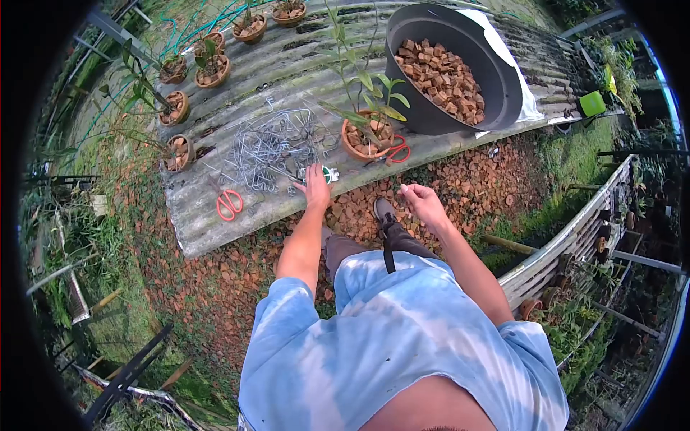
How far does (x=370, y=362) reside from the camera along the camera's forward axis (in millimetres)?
199

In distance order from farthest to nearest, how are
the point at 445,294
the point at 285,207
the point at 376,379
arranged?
the point at 285,207, the point at 445,294, the point at 376,379

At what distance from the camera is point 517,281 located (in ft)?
2.902

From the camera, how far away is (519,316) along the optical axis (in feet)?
2.822

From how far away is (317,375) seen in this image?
193mm

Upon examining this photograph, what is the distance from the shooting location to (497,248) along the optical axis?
1.485 meters

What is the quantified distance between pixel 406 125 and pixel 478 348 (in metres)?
0.753

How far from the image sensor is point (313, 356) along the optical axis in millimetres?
222

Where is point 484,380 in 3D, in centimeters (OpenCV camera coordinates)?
(13.2, 16.7, 15.6)

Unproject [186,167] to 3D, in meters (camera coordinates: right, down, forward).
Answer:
(-0.646, -0.201, 0.631)

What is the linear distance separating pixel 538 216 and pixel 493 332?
1.842 meters

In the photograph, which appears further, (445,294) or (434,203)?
(434,203)

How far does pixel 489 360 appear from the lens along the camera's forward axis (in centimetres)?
18.4

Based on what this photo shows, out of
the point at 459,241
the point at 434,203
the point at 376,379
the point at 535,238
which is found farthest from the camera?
the point at 535,238

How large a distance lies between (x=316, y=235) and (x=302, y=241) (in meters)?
0.067

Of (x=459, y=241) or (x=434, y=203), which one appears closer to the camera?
(x=459, y=241)

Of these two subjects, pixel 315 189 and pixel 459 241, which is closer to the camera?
pixel 459 241

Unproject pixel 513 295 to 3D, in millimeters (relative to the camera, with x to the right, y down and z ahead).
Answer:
(815, 390, 897)

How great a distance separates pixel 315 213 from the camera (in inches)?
22.32

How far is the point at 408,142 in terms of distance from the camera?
763 mm

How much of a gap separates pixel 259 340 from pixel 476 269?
1.326ft

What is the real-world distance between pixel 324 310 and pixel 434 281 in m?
1.090

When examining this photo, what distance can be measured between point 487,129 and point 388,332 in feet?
1.994
